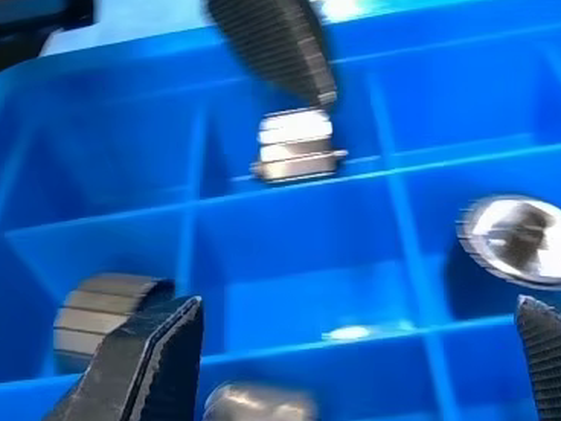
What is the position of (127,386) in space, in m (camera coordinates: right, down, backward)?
(-0.018, 0.021, -0.070)

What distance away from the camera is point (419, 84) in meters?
0.17

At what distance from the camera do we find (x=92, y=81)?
0.17 m

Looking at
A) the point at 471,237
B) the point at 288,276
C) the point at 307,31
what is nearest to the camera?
the point at 307,31

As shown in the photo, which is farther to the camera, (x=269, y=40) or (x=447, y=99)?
(x=447, y=99)

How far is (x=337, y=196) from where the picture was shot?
0.15 metres

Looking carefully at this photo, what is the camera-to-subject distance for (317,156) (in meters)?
0.16

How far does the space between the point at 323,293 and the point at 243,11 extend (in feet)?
0.25

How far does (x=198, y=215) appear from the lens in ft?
0.50

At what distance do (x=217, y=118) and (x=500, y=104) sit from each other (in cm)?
8.3

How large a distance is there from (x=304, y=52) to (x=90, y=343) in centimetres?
7.7

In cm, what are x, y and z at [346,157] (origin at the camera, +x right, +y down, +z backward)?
(2.1, -1.6, -18.7)

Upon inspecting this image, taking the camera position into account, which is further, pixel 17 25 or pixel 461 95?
pixel 461 95

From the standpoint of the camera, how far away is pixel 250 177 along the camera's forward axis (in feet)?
0.62

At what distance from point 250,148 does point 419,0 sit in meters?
0.06

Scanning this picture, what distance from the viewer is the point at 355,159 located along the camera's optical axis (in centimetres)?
18.8

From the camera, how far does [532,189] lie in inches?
5.93

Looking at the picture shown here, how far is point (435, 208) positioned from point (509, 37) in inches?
2.10

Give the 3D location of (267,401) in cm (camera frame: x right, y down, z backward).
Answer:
(-0.3, 3.9, -11.8)

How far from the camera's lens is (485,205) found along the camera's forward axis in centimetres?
14.7

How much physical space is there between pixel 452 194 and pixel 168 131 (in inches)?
3.29

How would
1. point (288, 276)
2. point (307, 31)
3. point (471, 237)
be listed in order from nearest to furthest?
point (307, 31)
point (471, 237)
point (288, 276)

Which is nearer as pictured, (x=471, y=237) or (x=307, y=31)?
(x=307, y=31)
